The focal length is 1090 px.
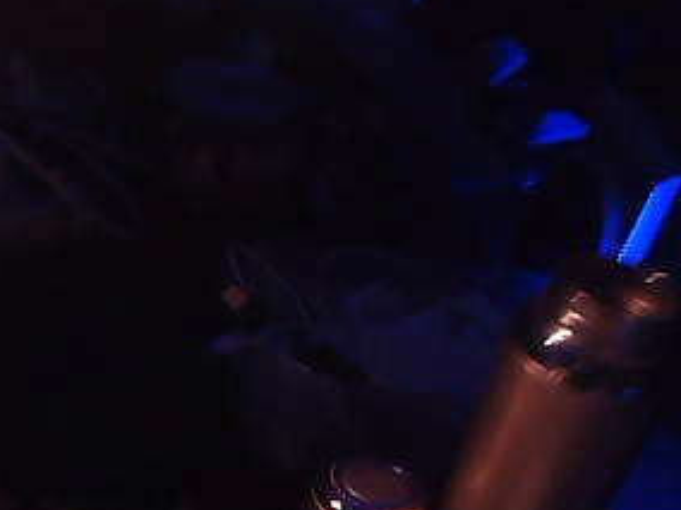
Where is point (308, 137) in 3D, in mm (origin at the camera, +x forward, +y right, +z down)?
(863, -26, -91)

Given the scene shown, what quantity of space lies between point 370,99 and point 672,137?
21.2 centimetres

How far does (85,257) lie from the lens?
2.603 feet

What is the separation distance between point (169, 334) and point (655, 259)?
1.160ft

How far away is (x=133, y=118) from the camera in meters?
0.87

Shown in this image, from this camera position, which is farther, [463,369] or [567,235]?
[567,235]

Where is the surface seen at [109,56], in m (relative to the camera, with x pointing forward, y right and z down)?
(0.884, -0.187, -0.161)

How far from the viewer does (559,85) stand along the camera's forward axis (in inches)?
33.73

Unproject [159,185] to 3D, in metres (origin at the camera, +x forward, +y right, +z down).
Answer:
(0.856, -0.142, -0.055)

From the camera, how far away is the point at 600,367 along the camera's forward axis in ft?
1.63

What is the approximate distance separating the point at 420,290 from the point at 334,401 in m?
0.13

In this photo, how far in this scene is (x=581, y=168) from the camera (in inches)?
32.36

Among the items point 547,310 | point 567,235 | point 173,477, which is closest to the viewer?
point 547,310

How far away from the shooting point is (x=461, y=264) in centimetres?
76.0

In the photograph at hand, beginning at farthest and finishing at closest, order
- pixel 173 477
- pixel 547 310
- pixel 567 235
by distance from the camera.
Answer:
pixel 567 235
pixel 173 477
pixel 547 310

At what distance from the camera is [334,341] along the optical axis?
0.63 m

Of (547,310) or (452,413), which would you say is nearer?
(547,310)

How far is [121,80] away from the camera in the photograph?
882mm

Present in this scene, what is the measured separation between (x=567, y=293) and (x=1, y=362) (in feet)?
1.18

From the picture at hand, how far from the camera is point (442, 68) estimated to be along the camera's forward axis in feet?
2.73

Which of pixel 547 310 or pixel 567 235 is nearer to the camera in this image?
pixel 547 310

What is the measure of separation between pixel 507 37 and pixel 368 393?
1.255 feet

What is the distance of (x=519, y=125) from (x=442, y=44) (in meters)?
0.10
